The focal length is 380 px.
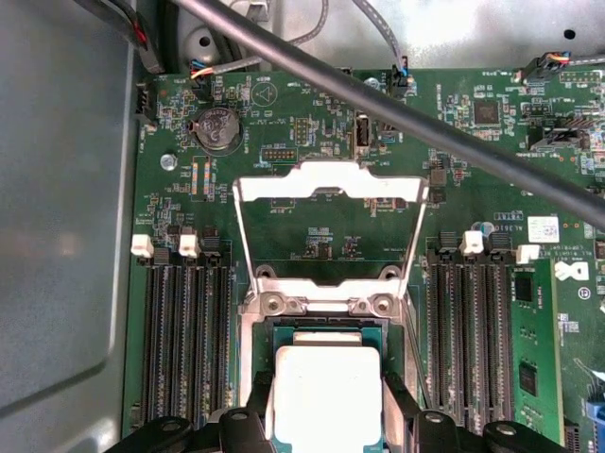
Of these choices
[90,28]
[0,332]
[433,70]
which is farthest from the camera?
[433,70]

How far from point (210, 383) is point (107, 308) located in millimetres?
55

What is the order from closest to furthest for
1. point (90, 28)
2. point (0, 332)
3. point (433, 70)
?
1. point (0, 332)
2. point (90, 28)
3. point (433, 70)

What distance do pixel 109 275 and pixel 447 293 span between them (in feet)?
0.478

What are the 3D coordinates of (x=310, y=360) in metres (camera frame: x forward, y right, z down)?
(0.151, 0.003, 0.052)

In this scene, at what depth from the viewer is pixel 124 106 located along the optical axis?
0.561 ft

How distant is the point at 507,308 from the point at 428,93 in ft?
0.331

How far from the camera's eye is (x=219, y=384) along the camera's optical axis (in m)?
0.162

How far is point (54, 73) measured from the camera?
12.6cm

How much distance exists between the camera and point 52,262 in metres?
0.126

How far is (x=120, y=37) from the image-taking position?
6.55 inches

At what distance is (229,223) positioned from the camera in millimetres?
171

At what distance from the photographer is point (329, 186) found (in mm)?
166

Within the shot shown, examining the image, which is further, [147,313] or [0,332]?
[147,313]

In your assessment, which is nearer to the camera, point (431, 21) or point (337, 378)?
point (337, 378)

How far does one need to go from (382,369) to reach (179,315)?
0.298 ft

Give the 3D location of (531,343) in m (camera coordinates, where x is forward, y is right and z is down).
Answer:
(0.140, 0.087, 0.043)

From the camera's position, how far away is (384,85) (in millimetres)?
173

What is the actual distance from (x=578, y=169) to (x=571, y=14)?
0.086 metres

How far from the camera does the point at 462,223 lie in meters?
0.165

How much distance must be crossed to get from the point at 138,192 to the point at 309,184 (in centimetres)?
8.1

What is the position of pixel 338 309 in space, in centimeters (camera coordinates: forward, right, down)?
(15.9, 1.5, 3.3)
